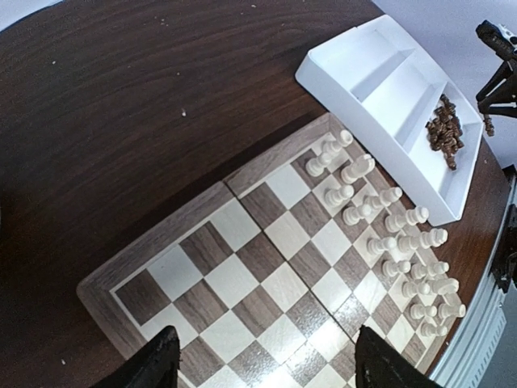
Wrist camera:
(1) Tell the distance of the fingers tips to the white tray seen at (x=372, y=76). Reply in plain English.
Solution: About 38.5 cm straight-line.
(2) L/R offset to the pale cream chessmen seen at (x=363, y=165) from the tips? Reply in plain English.
Solution: It's 8.2 cm to the right.
(3) Gripper-frame vertical error to the pale cream chessmen seen at (x=363, y=165)? Reply in plain English.
Solution: Around 2.4 cm up, I think.
